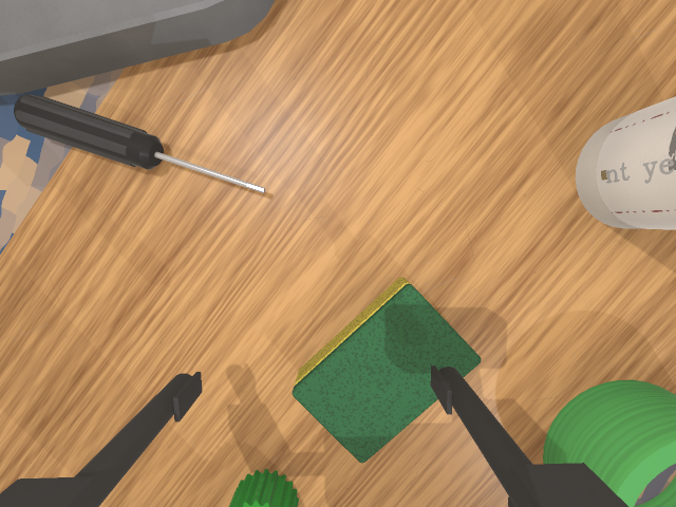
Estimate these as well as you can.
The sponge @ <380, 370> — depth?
16.5 cm.

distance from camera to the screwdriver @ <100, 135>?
16.3 cm.

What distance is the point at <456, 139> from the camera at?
17.9 cm.

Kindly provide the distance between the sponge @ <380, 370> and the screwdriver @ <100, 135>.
19.2 cm.

